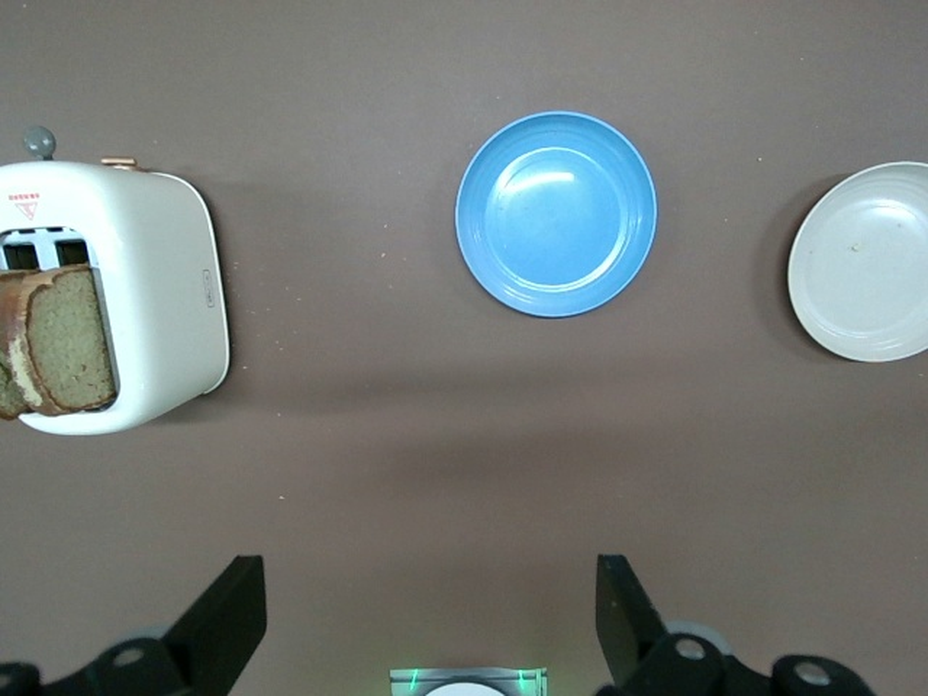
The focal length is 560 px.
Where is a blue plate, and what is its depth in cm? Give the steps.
Location: (556, 196)
Edges: (556, 112), (556, 316)
Size in the image = 316 - 112 = 204 px
True size ≈ 19.9 cm
Distance from the camera = focal length · true size / size in the image = 560 · 19.9 / 204 = 54.6 cm
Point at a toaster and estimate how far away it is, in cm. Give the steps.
Location: (126, 221)
Edges: (97, 164), (130, 426)
Size in the image = √((130 - 97)² + (426 - 164)²) = 264 px
True size ≈ 21.4 cm
Distance from the camera = focal length · true size / size in the image = 560 · 21.4 / 264 = 45.4 cm
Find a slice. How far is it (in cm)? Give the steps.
Location: (55, 348)
Edges: (42, 272), (69, 412)
Size in the image = √((69 - 42)² + (412 - 272)²) = 143 px
True size ≈ 10.4 cm
Distance from the camera = focal length · true size / size in the image = 560 · 10.4 / 143 = 40.7 cm
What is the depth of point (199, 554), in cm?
66.9
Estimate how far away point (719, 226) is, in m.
0.574
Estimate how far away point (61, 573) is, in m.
0.680
